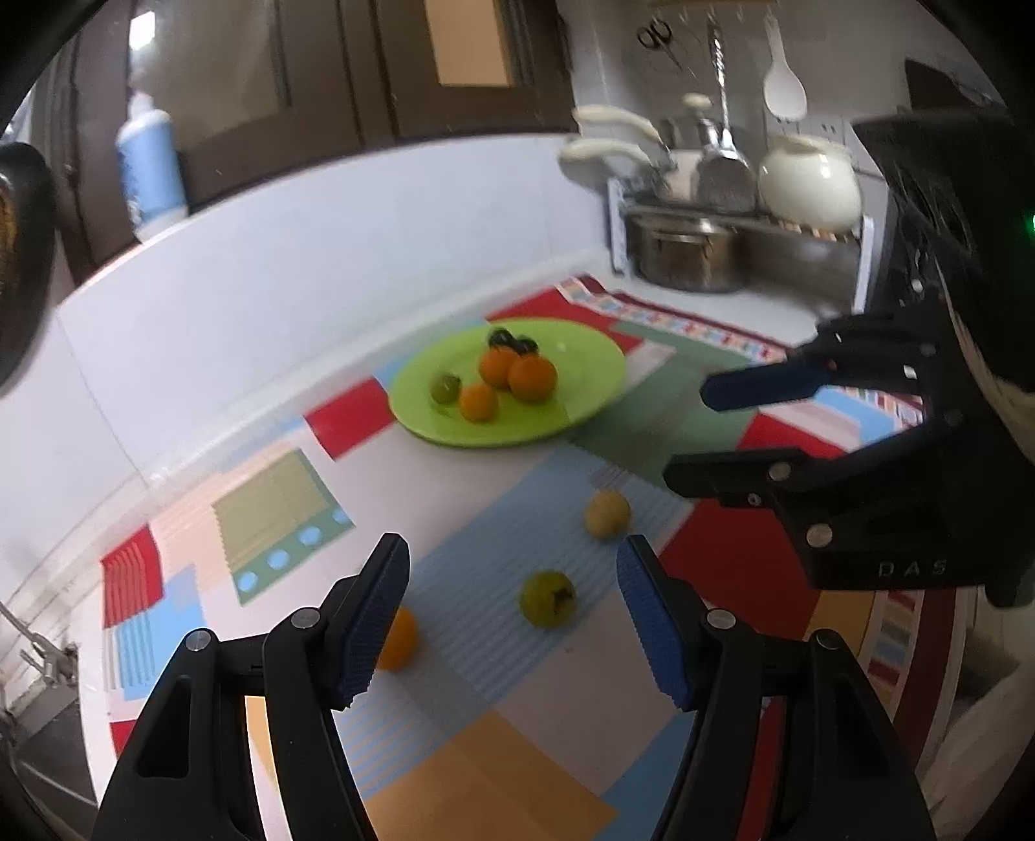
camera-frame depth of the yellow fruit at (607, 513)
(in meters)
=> Estimated at 0.211 metres.
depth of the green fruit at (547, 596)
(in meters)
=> Estimated at 0.174 metres.
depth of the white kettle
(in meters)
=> Estimated at 0.300 metres.
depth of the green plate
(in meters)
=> Estimated at 0.331 metres.
